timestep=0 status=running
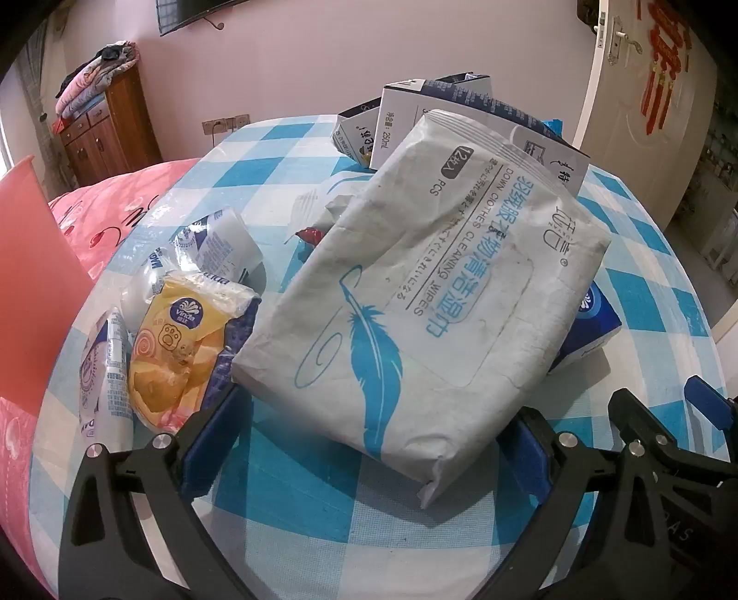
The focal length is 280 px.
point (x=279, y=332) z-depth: 3.3 inches
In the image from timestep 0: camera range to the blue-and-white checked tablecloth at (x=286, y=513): 3.2 inches
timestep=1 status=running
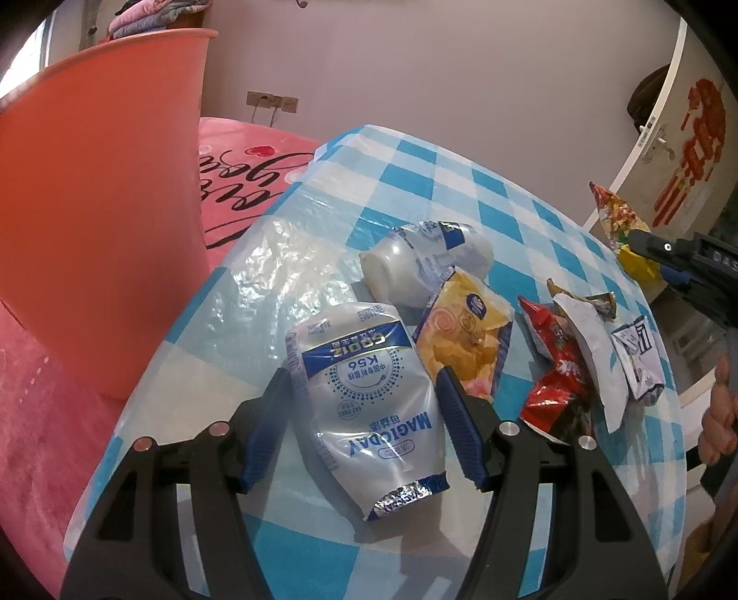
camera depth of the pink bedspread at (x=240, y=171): 15.8 inches
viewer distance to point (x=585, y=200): 43.1 inches
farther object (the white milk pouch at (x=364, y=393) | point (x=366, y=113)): point (x=366, y=113)
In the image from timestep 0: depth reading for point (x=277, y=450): 3.8 inches
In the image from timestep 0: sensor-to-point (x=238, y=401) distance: 3.7 inches
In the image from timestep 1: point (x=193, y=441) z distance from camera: 2.6 inches
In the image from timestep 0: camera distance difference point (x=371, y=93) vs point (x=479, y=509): 37.7 inches
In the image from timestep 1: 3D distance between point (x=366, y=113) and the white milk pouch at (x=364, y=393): 57.3 inches
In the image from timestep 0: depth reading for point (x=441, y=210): 3.4 inches
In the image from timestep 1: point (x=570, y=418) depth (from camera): 5.0 inches
